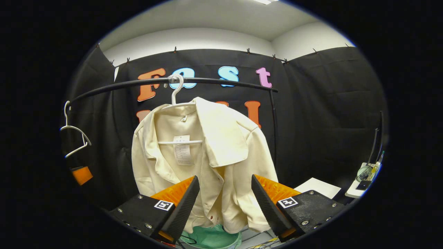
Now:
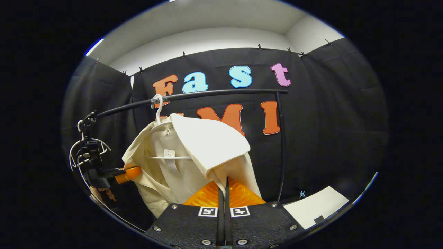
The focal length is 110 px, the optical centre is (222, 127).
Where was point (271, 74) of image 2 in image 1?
[256, 77]
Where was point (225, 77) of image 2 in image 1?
[214, 75]
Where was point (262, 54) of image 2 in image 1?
[249, 58]
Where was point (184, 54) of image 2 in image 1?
[175, 49]
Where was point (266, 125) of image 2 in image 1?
hidden
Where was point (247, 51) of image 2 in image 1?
[236, 53]
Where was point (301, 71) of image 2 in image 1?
[282, 75]
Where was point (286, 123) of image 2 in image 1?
[267, 122]
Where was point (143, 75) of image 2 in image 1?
[129, 66]
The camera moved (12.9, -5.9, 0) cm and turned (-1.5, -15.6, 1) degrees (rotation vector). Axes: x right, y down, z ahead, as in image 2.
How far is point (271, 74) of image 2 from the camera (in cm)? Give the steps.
Match in image 1: (256, 77)
Lens distortion: too large to triangulate
Depth by eye: about 87.0 cm
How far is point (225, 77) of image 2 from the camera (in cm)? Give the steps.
Match in image 1: (214, 75)
Lens distortion: too large to triangulate
Depth by eye: about 89.0 cm
